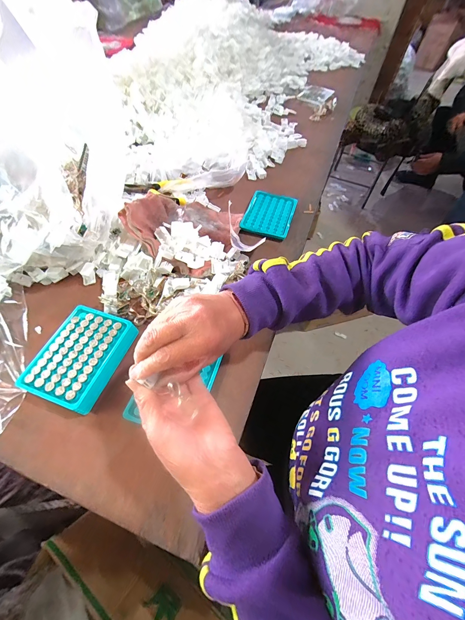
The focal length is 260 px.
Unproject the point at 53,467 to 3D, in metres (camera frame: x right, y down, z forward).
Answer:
(-0.212, 0.187, 0.313)

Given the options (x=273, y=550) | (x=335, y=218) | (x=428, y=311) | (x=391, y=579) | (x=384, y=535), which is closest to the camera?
(x=391, y=579)

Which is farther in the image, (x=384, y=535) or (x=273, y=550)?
(x=273, y=550)

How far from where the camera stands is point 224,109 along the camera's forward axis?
717 millimetres

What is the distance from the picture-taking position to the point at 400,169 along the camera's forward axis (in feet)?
6.453

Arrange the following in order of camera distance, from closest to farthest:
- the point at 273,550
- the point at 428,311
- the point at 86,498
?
1. the point at 273,550
2. the point at 428,311
3. the point at 86,498

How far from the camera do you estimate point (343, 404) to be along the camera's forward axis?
26.9cm

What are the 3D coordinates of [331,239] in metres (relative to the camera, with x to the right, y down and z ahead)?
(0.592, -0.419, 1.572)

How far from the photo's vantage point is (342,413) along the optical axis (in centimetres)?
26.6

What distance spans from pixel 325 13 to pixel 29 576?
7.719ft

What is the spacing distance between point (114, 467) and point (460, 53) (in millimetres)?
2256

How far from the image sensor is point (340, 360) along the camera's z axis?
1.174 m

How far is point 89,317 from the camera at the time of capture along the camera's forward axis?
15.38 inches

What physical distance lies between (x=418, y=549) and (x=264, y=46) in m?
1.352

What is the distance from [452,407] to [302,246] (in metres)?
0.418

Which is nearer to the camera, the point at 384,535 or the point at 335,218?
the point at 384,535

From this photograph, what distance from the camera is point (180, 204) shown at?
0.544 meters

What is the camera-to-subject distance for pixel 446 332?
205mm

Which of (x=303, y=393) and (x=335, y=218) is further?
(x=335, y=218)

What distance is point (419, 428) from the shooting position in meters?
0.190

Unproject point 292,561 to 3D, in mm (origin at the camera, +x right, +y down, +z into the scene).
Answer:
(49, 204, 211)

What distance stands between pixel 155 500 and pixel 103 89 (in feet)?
2.985

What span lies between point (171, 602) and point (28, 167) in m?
0.769
